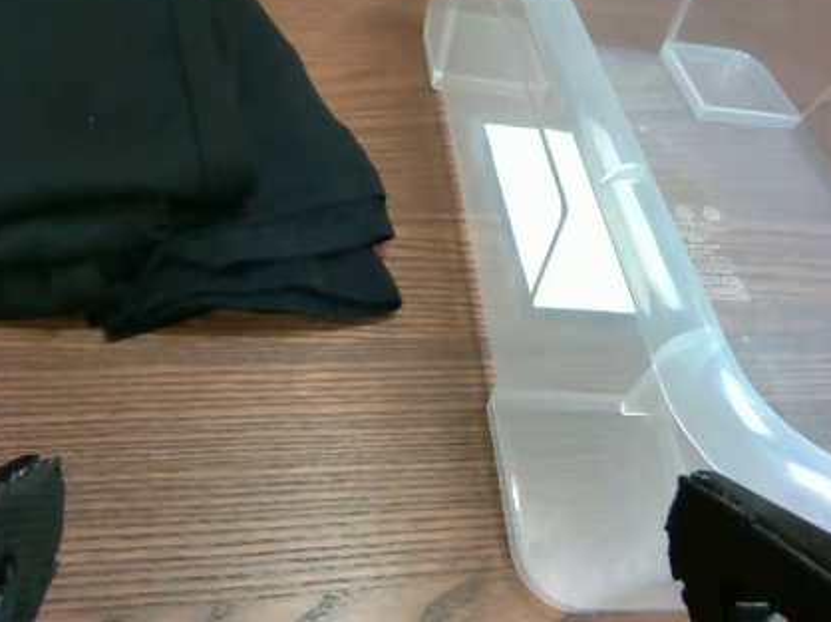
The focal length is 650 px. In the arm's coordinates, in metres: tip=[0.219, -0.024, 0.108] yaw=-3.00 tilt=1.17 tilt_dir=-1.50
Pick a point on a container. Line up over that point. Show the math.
Container: at (720, 82)
Spot straight below the gripper: below the picture
Offset right in the picture ≈ 0.254 m
Offset up in the picture ≈ 0.337 m
Picture right, in the arm's axes = (cos(yaw), sin(yaw)) = (cos(-3.00), sin(-3.00)) = (-0.990, -0.141)
Picture up, in the arm's axes = (-sin(yaw), cos(yaw)) = (0.141, -0.990)
Move = offset right · picture right + offset up · picture up = 0.254 · (-0.990, -0.141) + 0.337 · (0.141, -0.990) = (-0.204, -0.369) m
Goal = tip + move = (0.219, -0.024) + (-0.204, -0.369) = (0.015, -0.393) m
Distance to move = √((-0.204)² + (-0.369)²) = 0.422 m
Already lined up (within 0.02 m)? 0.422 ≥ 0.02, so no
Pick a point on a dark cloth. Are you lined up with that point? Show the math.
Dark cloth: at (152, 193)
Spot straight below the gripper: below the picture
Offset right in the picture ≈ -0.064 m
Offset up in the picture ≈ 0.127 m
Picture right, in the arm's axes = (cos(yaw), sin(yaw)) = (cos(-3.00), sin(-3.00)) = (-0.990, -0.141)
Picture up, in the arm's axes = (-sin(yaw), cos(yaw)) = (0.141, -0.990)
Move = offset right · picture right + offset up · picture up = -0.064 · (-0.990, -0.141) + 0.127 · (0.141, -0.990) = (0.081, -0.117) m
Goal = tip + move = (0.219, -0.024) + (0.081, -0.117) = (0.300, -0.141) m
Distance to move = √(0.081² + (-0.117)²) = 0.142 m
Lined up (within 0.02 m)? 0.142 ≥ 0.02, so no
